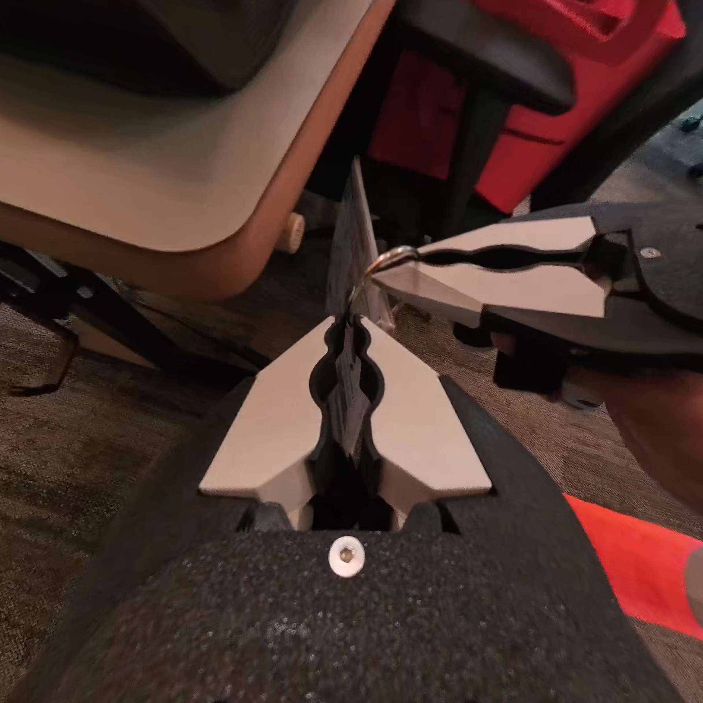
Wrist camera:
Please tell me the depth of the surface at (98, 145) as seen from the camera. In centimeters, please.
10.2
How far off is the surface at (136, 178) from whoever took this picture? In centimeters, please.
10.0
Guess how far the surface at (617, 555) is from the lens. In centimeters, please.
49.7
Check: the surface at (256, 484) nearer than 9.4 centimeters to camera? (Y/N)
Y
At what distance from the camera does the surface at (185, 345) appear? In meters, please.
0.850
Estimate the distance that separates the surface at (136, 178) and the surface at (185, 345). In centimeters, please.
85.5
